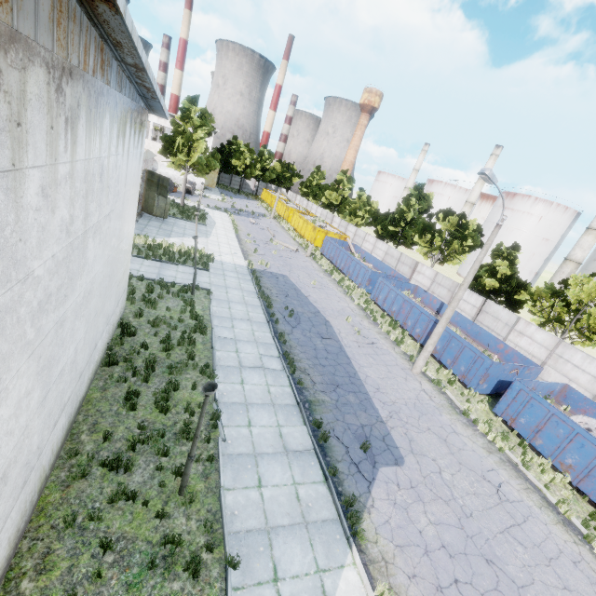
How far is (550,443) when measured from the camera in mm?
12828

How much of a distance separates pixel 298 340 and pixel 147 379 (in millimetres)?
7769

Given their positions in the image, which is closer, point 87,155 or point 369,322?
point 87,155

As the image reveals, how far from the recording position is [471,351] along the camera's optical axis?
662 inches

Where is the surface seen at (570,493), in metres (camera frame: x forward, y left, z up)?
(11.60, -10.60, -7.60)

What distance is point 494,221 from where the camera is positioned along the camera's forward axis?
55.9 metres

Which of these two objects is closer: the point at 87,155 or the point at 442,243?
the point at 87,155

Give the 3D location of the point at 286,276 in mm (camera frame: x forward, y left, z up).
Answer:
(24875, 972, 1827)

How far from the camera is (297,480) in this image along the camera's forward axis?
847 cm

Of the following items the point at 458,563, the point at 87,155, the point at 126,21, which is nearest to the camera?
the point at 126,21

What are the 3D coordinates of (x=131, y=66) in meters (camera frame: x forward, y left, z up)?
(5.95, 3.32, 4.62)

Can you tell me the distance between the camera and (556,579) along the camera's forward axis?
8289mm

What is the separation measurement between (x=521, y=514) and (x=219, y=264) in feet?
67.4

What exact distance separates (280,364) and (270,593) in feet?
25.8

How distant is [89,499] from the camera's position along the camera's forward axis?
6.50 m

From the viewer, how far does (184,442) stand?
8414 millimetres

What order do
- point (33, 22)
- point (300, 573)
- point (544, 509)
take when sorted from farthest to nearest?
point (544, 509) → point (300, 573) → point (33, 22)

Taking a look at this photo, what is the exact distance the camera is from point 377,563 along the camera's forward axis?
23.6 feet

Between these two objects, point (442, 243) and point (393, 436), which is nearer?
point (393, 436)

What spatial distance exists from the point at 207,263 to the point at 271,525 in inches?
650

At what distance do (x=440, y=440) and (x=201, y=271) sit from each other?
1641 cm

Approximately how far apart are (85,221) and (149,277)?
11279 mm

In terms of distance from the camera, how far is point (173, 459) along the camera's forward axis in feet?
25.9
